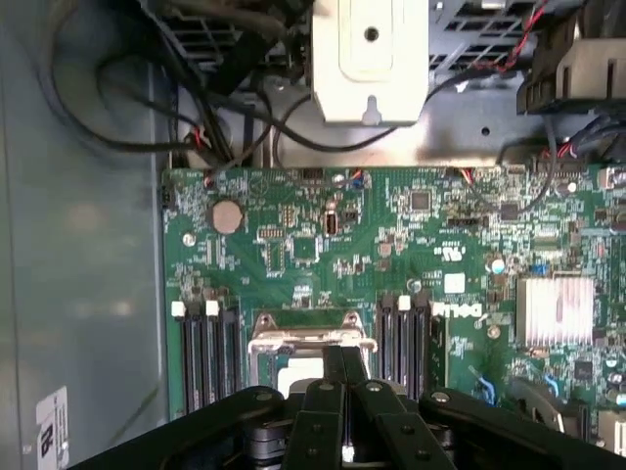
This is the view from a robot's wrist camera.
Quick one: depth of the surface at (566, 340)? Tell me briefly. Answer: The range from the camera to the surface at (566, 340) is 24.1 cm.
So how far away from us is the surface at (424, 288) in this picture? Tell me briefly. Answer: Looking through the camera, the surface at (424, 288) is about 24.8 cm away.
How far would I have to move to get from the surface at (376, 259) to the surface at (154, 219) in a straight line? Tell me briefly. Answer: The distance from the surface at (376, 259) to the surface at (154, 219) is 14.0 cm.
